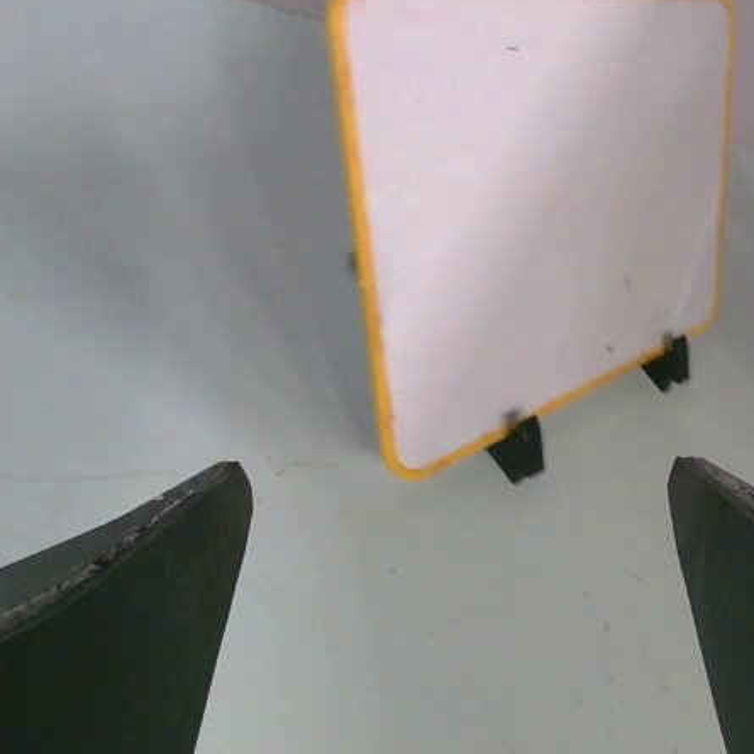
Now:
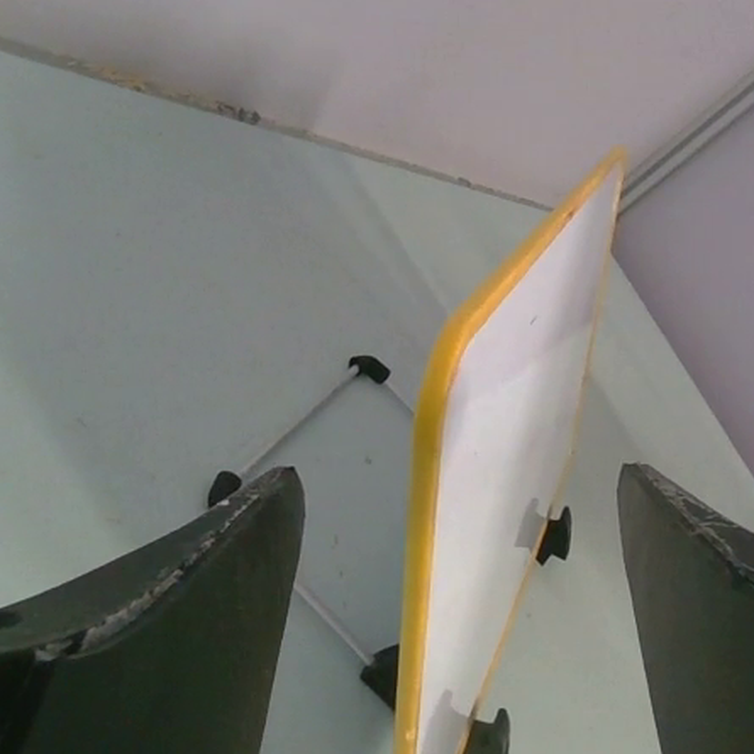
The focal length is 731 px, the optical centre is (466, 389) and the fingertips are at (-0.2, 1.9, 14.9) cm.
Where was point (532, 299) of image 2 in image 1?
[506, 15]
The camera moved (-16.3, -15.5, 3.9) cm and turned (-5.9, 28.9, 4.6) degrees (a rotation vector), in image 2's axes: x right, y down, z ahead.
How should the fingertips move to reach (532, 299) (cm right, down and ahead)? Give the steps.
Match in image 1: (506, 15)
Lens distortion: small
Corrected for the turn = (506, 15) rotated by (5.9, -28.9, -4.6) degrees = (60, -128)
Parallax in x = 60 - 532 = -472 px
Pixels from centre = 60 - 466 = -406 px
Depth = (focal length × move right - pixels from centre × move ahead) / parallax = (731 × (-16.3) - (-406) × 3.9) / (-472) = (-11915.3 - (-1583.4)) / (-472) = -10331.9 / (-472) = 21.9 cm
Right of the camera = (x - centre x) × depth / focal length = (532 - 466) × 21.9 / 731 = 2.0 cm
Down from the camera = (y - centre y) × depth / focal length = (299 - 389) × 21.9 / 731 = -2.7 cm
From the fingertips = (right, down, depth) - fingertips = (2.0, -2.7, 21.9) - (-0.2, 1.9, 14.9) = (2.2, -4.6, 7.0) cm
Between the fingers? no
